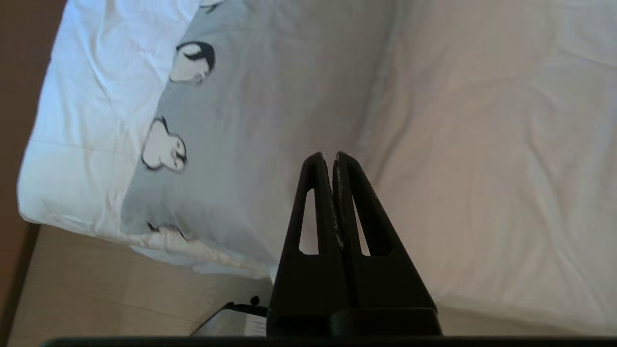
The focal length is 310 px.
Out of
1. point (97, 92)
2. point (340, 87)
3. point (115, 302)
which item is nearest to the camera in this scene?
point (340, 87)

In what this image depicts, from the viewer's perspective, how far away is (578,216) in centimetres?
37.7

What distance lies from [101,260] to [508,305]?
154.6 cm

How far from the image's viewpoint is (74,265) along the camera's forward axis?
1.403m

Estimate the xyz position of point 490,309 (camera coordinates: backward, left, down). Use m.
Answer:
(-0.401, -0.233, 0.174)

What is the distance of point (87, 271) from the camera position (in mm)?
1381

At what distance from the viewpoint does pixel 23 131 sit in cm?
133.9

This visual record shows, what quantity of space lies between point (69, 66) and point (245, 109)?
592 mm

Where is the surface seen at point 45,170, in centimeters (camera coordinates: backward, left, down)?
(-64.6, 55.0, -1.0)

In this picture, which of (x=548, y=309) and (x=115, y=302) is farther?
(x=115, y=302)

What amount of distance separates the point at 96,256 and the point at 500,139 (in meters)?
1.592

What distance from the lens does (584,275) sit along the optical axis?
1.208 ft

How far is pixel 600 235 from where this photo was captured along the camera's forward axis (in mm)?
368

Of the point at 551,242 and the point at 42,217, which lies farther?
the point at 42,217

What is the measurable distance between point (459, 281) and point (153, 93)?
0.612m

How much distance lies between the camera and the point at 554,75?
41.9 cm

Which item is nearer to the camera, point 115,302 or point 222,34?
point 222,34

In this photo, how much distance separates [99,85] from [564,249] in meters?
0.842

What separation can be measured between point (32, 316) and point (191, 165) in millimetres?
1729

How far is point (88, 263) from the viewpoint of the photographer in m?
1.385

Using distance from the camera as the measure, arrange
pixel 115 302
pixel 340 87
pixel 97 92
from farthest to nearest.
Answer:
pixel 115 302
pixel 97 92
pixel 340 87

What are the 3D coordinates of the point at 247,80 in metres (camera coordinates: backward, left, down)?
(-0.355, 0.071, -0.107)

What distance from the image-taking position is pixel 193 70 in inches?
15.76
